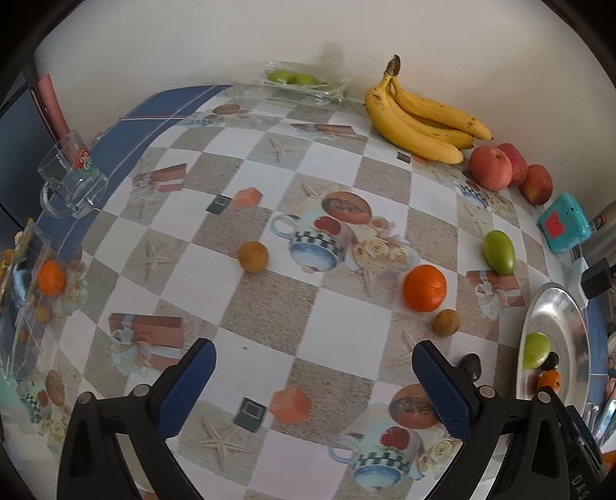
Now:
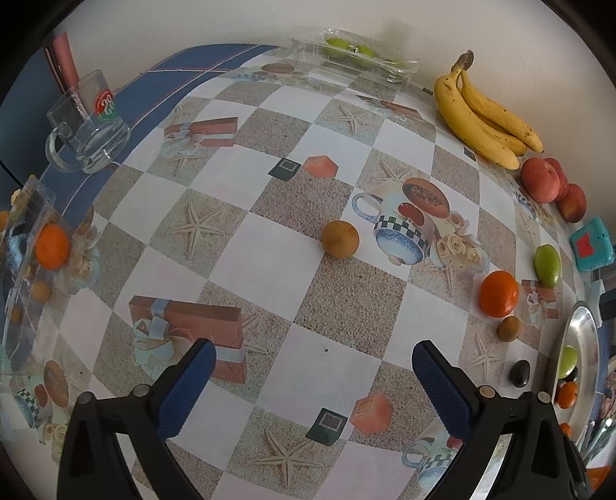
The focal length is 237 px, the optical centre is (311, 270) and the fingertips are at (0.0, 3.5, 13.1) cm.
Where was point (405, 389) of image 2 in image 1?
[322, 384]
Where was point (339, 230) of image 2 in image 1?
[246, 249]
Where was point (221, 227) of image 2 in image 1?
[170, 256]
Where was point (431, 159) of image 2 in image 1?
[356, 170]
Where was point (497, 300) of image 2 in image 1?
[420, 294]
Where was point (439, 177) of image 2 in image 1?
[363, 187]
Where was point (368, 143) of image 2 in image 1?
[292, 168]
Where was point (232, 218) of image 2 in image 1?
[178, 249]
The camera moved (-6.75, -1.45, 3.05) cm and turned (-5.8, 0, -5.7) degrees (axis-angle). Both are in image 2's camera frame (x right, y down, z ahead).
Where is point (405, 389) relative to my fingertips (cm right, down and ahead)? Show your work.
In image 1: (322, 384)
Lens distortion: too large to triangulate
Estimated depth ≈ 14.6 cm
Right of the camera ≈ 6.7 cm
Down from the camera ≈ 8.6 cm
From the fingertips = (right, down, depth) - fingertips = (6.7, 8.6, 14.6) - (0.0, 3.5, 13.1) = (6.7, 5.1, 1.5) cm
If I closed now, would that point be between the fingertips? no
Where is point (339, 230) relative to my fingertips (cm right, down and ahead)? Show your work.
In image 1: (246, 249)
Lens distortion: small
Corrected for the turn = (246, 249) rotated by (5.8, 0, 5.7) degrees = (249, 218)
Parallax in x = 249 - 339 = -90 px
Pixels from centre = 249 - 311 = -62 px
Depth = (focal length · move right - pixels from centre · move ahead) / parallax = (237 · (-6.75) - (-62) · 3.05) / (-90) = (-1599.75 - (-189.1)) / (-90) = -1410.65 / (-90) = 15.7 cm
Right of the camera = (x - centre x) · depth / focal length = (339 - 311) · 15.7 / 237 = 1.9 cm
Down from the camera = (y - centre y) · depth / focal length = (230 - 270) · 15.7 / 237 = -2.6 cm
From the fingertips = (right, down, depth) - fingertips = (1.9, -2.6, 15.7) - (0.0, 3.5, 13.1) = (1.9, -6.1, 2.6) cm
If I closed now, would that point be between the fingertips? no
